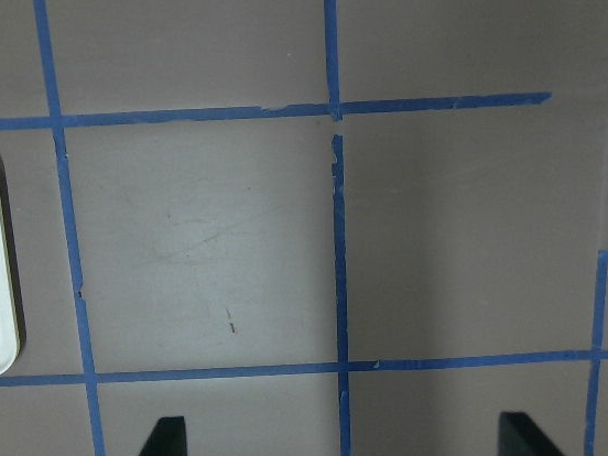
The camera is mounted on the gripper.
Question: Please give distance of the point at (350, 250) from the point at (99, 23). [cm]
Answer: 29

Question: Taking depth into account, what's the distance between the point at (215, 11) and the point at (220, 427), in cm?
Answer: 38

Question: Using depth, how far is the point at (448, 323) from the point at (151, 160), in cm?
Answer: 31

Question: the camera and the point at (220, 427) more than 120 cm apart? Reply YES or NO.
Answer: NO

